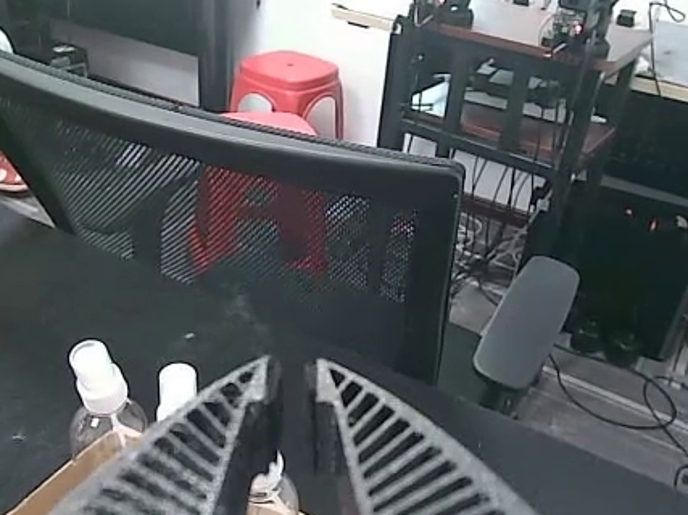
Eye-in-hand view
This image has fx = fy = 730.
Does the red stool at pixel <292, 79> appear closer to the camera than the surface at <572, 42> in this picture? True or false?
false

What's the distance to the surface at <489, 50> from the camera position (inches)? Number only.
43.8

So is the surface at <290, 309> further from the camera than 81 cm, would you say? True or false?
false

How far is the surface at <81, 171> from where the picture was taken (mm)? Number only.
559

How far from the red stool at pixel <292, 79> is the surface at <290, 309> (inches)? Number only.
54.3

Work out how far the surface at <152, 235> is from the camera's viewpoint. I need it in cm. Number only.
58.1

